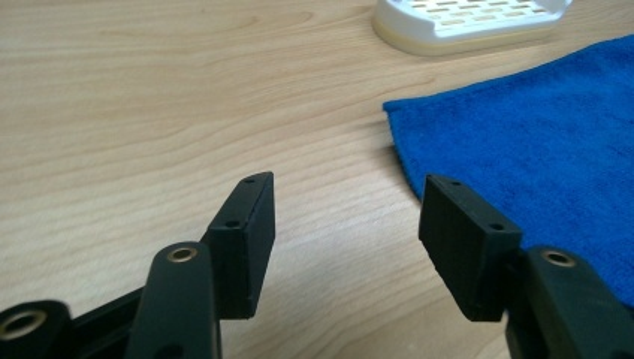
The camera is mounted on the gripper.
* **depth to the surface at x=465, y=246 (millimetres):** 77
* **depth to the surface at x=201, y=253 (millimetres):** 66
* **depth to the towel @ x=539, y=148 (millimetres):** 183
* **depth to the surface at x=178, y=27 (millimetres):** 213
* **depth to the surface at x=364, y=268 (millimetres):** 132
